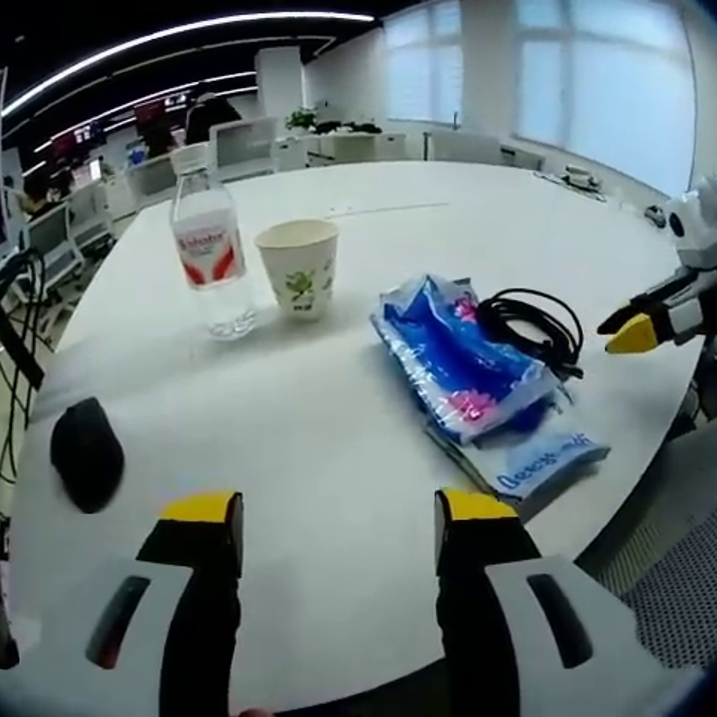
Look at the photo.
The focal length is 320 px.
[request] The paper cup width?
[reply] The real width of the paper cup is roughly 2.3 in.
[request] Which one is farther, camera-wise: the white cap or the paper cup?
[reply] Of the white cap and the paper cup, the one with the larger depth is the paper cup.
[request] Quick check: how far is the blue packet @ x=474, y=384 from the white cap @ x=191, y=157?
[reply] The straight-line distance between the blue packet @ x=474, y=384 and the white cap @ x=191, y=157 is 10.1 in.
